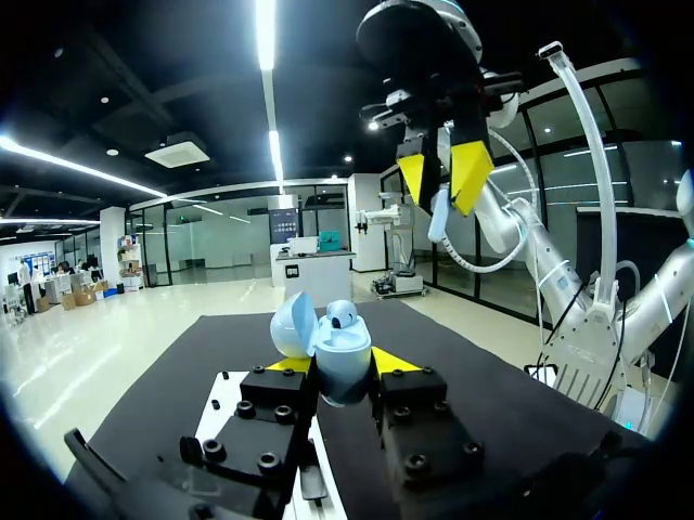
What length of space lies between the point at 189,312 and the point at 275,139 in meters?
2.739

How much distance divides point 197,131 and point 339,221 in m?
3.470

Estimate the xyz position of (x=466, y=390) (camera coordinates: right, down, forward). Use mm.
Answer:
(170, 185, 265)

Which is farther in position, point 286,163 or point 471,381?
point 286,163

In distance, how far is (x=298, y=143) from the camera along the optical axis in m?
3.458

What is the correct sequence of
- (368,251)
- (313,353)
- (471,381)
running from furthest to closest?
(368,251)
(471,381)
(313,353)

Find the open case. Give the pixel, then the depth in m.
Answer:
(342,351), 0.093 m

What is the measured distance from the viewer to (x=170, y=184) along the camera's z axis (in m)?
3.792

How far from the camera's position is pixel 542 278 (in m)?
0.445

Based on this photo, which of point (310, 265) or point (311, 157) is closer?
point (310, 265)

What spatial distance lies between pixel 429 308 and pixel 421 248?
1519mm

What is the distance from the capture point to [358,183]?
462.9 cm

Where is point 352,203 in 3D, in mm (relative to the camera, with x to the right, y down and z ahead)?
(50, -1289, 4714)

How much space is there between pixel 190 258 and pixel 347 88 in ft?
16.171

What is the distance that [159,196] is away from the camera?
402.8 cm

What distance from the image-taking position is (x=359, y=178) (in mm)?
4630

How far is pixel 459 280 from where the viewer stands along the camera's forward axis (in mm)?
3076

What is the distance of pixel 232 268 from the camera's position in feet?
15.575
